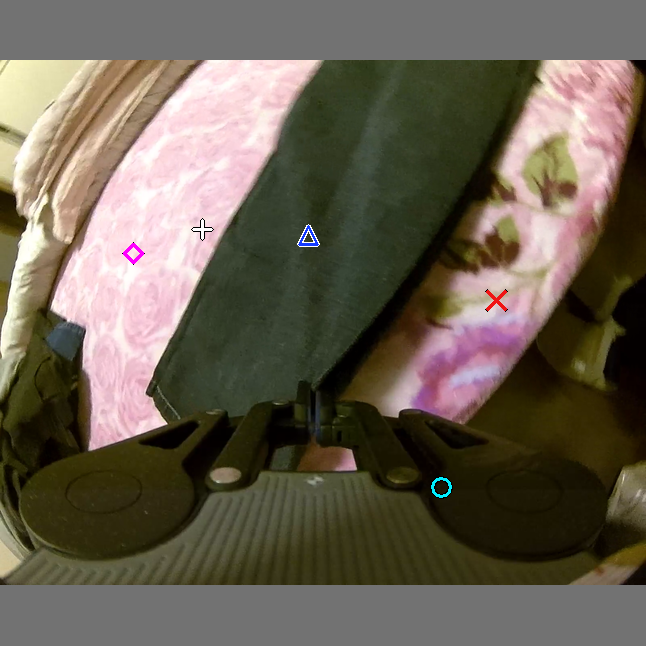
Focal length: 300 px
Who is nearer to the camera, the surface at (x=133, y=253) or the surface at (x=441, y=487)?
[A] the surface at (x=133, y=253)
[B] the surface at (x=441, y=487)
B
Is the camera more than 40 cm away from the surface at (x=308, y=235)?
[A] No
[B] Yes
A
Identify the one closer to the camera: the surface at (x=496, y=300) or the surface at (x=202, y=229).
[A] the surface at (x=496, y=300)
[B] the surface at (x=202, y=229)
A
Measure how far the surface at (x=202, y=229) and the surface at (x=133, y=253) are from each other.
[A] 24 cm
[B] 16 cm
B
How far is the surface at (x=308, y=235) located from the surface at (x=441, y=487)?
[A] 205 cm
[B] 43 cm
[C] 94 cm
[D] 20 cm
D
